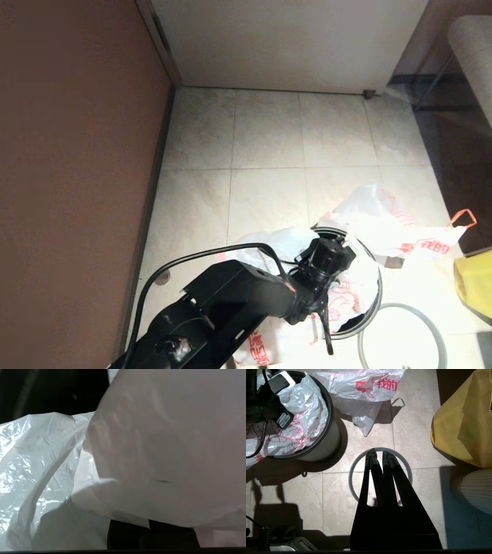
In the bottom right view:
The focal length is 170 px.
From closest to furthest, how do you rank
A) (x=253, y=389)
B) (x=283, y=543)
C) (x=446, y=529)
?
(x=253, y=389)
(x=283, y=543)
(x=446, y=529)

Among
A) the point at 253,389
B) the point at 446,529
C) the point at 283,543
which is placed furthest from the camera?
the point at 446,529

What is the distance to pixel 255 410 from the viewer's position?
1.042 feet

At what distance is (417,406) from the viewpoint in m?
0.684

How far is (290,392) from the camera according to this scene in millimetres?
355

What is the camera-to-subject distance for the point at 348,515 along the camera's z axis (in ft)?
2.085

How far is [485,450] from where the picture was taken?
461 mm

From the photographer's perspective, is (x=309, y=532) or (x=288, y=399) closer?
(x=288, y=399)

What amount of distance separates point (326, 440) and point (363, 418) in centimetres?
24.7

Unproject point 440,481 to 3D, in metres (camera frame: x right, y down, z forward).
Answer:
(0.280, 0.078, 0.644)

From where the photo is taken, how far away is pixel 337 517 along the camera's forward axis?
636mm

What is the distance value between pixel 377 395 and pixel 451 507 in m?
0.485

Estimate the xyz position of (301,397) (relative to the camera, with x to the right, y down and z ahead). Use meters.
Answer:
(-0.152, -0.145, 0.369)

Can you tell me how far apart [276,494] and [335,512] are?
25.4 centimetres

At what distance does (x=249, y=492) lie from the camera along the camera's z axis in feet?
2.206

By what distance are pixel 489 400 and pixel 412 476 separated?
0.370 m

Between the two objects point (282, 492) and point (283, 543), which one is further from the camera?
point (282, 492)

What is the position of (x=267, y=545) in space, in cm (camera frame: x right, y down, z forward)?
(-26.2, 21.5, 42.0)

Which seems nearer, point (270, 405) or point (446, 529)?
point (270, 405)

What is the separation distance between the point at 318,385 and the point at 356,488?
377 mm

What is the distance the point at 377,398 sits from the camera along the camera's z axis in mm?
452

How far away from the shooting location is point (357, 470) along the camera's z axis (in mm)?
662

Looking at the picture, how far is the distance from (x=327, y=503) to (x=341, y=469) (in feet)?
0.473
